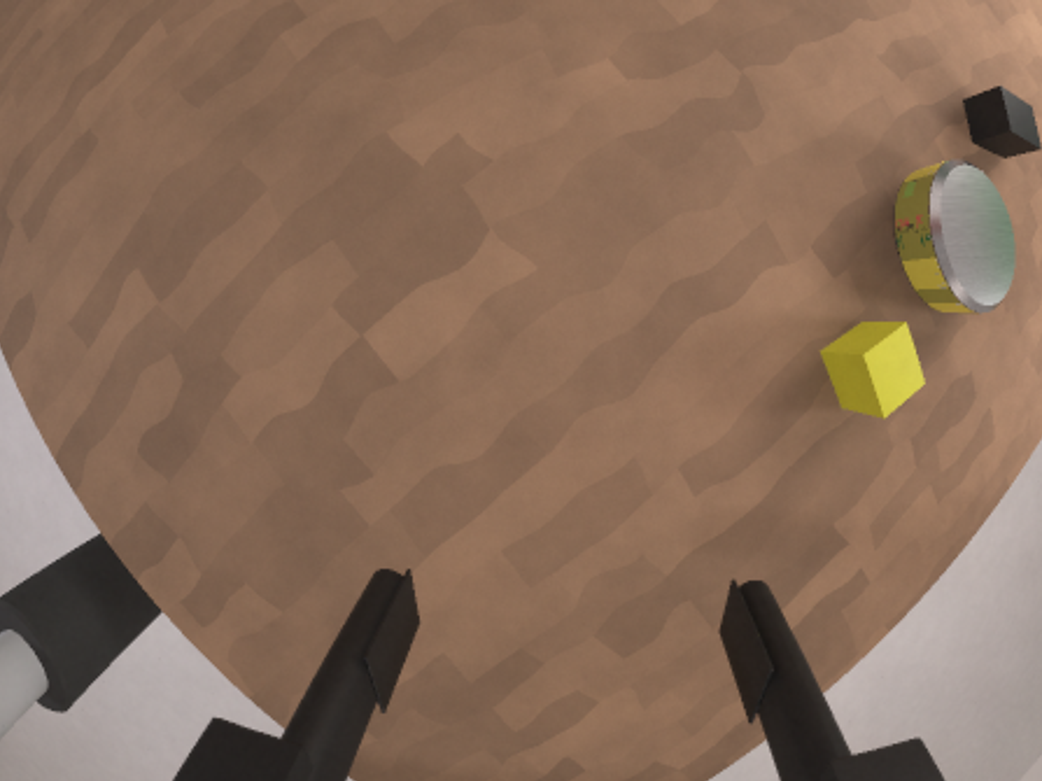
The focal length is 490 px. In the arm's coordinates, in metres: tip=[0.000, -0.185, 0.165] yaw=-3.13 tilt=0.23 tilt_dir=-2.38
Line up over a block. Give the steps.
Block: pixel (1001, 122)
Going straight down, the gripper lands at: (543, 516)
Error right in the picture ~ 0.272 m
Error up in the picture ~ 0.236 m
Picture right, in the arm's axes = (cos(yaw), sin(yaw)) = (cos(-3.13), sin(-3.13)) = (-1.000, -0.012)
Picture up, in the arm's axes = (-sin(yaw), cos(yaw)) = (0.012, -1.000)
Move = error right * picture right + error up * picture up = 0.272 * (-1.000, -0.012) + 0.236 * (0.012, -1.000) = (-0.269, -0.239) m
Goal = tip + move = (0.000, -0.185) + (-0.269, -0.239) = (-0.269, -0.424) m
Distance to move = sqrt((-0.269)**2 + (-0.239)**2) = 0.360 m
Already lined up (within 0.02 m)? 0.360 >= 0.02, so no
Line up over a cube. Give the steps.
Cube: pixel (875, 367)
Going straight down, the gripper lands at: (543, 516)
Error right in the picture ~ 0.139 m
Error up in the picture ~ 0.071 m
Picture right, in the arm's axes = (cos(yaw), sin(yaw)) = (cos(-3.13), sin(-3.13)) = (-1.000, -0.012)
Picture up, in the arm's axes = (-sin(yaw), cos(yaw)) = (0.012, -1.000)
Move = error right * picture right + error up * picture up = 0.139 * (-1.000, -0.012) + 0.071 * (0.012, -1.000) = (-0.138, -0.073) m
Goal = tip + move = (0.000, -0.185) + (-0.138, -0.073) = (-0.138, -0.258) m
Distance to move = sqrt((-0.138)**2 + (-0.073)**2) = 0.156 m
Already lined up (within 0.02 m)? 0.156 >= 0.02, so no
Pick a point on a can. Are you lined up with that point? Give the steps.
Can: pixel (954, 238)
Going straight down, the gripper lands at: (543, 516)
Error right in the picture ~ 0.195 m
Error up in the picture ~ 0.140 m
Picture right, in the arm's axes = (cos(yaw), sin(yaw)) = (cos(-3.13), sin(-3.13)) = (-1.000, -0.012)
Picture up, in the arm's axes = (-sin(yaw), cos(yaw)) = (0.012, -1.000)
Move = error right * picture right + error up * picture up = 0.195 * (-1.000, -0.012) + 0.140 * (0.012, -1.000) = (-0.193, -0.142) m
Goal = tip + move = (0.000, -0.185) + (-0.193, -0.142) = (-0.193, -0.327) m
Distance to move = sqrt((-0.193)**2 + (-0.142)**2) = 0.240 m
Lined up (within 0.02 m)? 0.240 >= 0.02, so no
